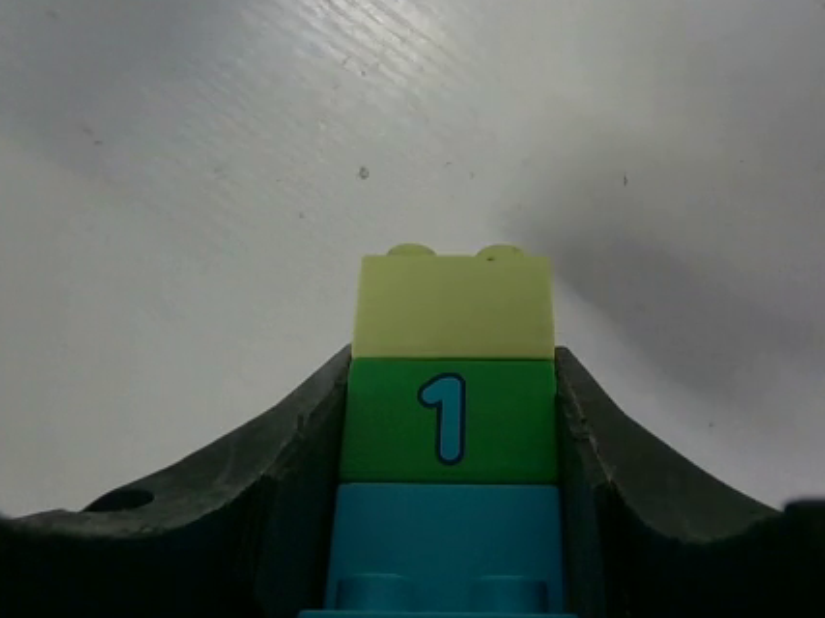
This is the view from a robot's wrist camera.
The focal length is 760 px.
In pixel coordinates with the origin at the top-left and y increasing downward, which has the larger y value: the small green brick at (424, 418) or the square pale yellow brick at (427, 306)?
the small green brick
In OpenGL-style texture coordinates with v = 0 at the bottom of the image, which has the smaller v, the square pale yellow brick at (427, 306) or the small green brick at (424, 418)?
the small green brick
